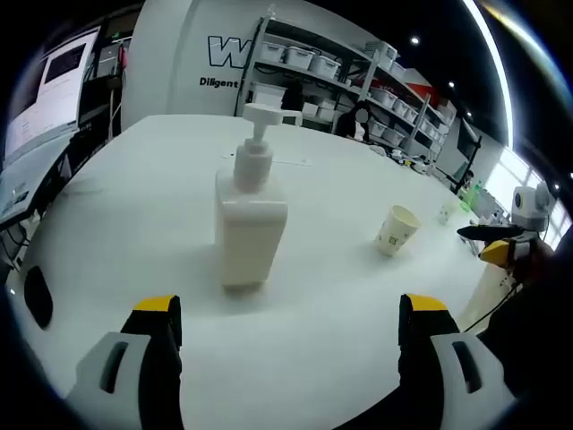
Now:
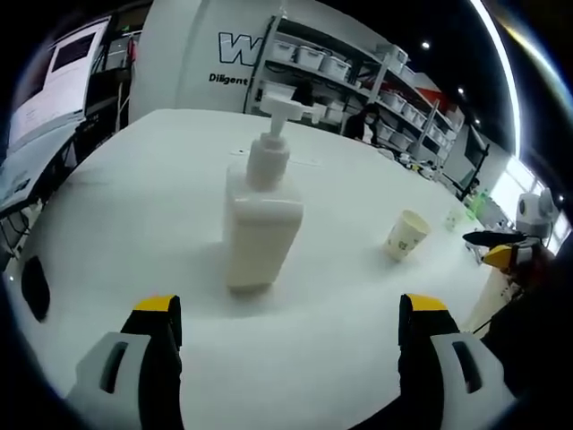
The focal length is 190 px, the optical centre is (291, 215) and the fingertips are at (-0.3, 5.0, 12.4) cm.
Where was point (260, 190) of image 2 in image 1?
[247, 193]
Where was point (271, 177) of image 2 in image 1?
[256, 180]
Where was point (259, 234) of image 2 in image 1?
[247, 234]
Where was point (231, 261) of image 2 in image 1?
[224, 261]
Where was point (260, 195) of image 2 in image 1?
[247, 197]
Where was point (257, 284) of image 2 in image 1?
[250, 283]
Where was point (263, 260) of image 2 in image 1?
[254, 259]
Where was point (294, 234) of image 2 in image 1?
[280, 233]
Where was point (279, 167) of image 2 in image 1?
[263, 170]
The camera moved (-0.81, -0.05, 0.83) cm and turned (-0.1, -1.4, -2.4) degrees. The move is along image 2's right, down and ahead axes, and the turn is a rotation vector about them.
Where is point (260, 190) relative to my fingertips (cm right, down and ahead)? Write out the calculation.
Same point in image 1: (247, 193)
Lens distortion: small
Corrected for the turn = (247, 193) rotated by (0.1, 1.4, 2.4) degrees = (253, 191)
Disparity in x = 253 - 260 = -7 px, too small to triangulate
Depth by eye ≈ 14.9 cm
Right of the camera = (x - centre x) · depth / focal length = (260 - 291) · 14.9 / 190 = -2.4 cm
Down from the camera = (y - centre y) · depth / focal length = (190 - 215) · 14.9 / 190 = -2.0 cm
Offset = (right, down, depth) - fingertips = (-2.4, -2.0, 14.9) - (-0.3, 5.0, 12.4) = (-2.1, -7.0, 2.5) cm
Between the fingers? no
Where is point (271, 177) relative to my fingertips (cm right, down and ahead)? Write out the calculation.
Same point in image 1: (256, 180)
Lens distortion: small
Corrected for the turn = (256, 180) rotated by (0.1, 1.4, 2.4) degrees = (262, 178)
Disparity in x = 262 - 271 = -9 px, too small to triangulate
Depth by eye ≈ 14.5 cm
Right of the camera = (x - centre x) · depth / focal length = (271 - 291) · 14.5 / 190 = -1.5 cm
Down from the camera = (y - centre y) · depth / focal length = (177 - 215) · 14.5 / 190 = -2.9 cm
Offset = (right, down, depth) - fingertips = (-1.5, -2.9, 14.5) - (-0.3, 5.0, 12.4) = (-1.2, -7.9, 2.1) cm
Between the fingers? no
